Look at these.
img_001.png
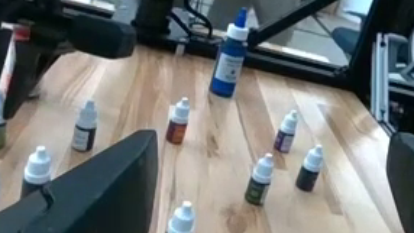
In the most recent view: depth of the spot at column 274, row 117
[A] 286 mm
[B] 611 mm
B
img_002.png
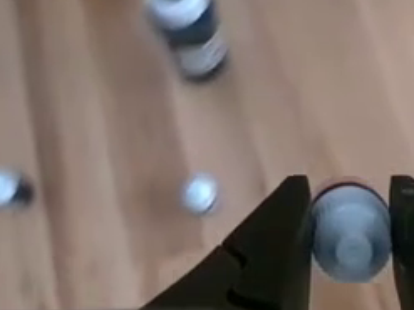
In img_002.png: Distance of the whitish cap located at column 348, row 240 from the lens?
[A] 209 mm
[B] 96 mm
B
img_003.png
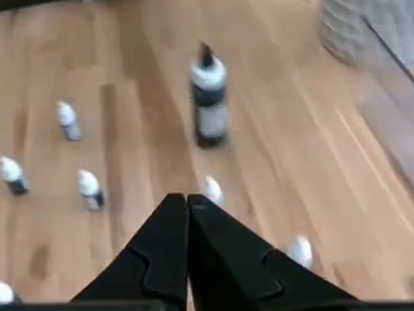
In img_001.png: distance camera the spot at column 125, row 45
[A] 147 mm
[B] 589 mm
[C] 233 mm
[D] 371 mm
D
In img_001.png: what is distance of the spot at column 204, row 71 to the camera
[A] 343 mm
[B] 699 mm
B
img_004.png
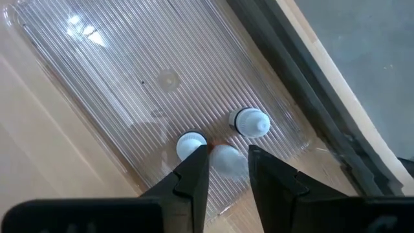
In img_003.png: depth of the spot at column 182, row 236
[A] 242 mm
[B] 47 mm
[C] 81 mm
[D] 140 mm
C
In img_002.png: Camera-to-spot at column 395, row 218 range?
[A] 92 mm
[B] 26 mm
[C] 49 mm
A
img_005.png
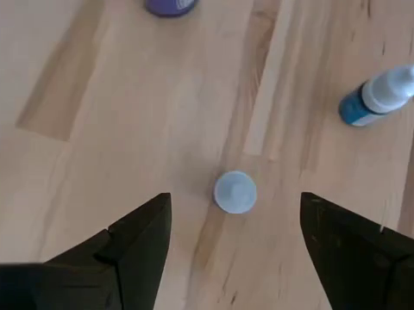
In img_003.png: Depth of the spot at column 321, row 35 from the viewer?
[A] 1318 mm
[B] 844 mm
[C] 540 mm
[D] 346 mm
C
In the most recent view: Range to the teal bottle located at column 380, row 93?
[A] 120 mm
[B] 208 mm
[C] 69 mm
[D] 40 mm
A
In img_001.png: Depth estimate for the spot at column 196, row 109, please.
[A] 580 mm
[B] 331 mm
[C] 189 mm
A
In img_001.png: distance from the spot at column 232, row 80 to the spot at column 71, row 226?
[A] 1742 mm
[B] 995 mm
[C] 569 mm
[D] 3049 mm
C
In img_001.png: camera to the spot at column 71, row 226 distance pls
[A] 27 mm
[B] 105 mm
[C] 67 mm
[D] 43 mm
C
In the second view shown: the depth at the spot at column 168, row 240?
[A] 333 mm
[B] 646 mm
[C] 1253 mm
A
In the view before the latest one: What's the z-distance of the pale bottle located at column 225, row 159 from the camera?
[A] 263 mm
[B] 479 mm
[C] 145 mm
C
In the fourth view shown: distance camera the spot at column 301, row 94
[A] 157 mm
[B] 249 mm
A
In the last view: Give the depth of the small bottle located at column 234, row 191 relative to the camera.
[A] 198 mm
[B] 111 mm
B
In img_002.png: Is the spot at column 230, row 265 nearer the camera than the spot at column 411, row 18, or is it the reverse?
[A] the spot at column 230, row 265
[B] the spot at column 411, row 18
A
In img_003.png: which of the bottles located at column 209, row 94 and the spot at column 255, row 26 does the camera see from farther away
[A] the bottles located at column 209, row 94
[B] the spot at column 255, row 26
B
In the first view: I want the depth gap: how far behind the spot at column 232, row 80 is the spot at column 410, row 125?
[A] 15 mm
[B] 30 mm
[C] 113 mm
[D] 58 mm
C
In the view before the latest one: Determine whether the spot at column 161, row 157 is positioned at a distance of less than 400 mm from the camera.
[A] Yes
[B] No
A
